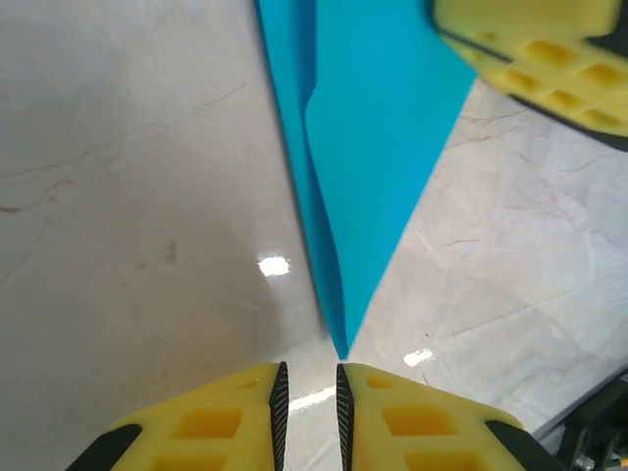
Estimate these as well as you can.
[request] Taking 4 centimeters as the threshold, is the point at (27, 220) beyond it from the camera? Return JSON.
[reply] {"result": true}
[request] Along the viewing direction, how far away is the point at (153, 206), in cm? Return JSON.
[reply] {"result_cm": 7.3}
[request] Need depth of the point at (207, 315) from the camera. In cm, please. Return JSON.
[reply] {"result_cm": 8.6}
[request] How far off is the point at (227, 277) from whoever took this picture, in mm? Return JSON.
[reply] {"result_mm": 86}
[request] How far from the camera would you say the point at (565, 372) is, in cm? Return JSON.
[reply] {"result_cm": 23.1}
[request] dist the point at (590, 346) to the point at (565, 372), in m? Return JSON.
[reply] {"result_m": 0.030}
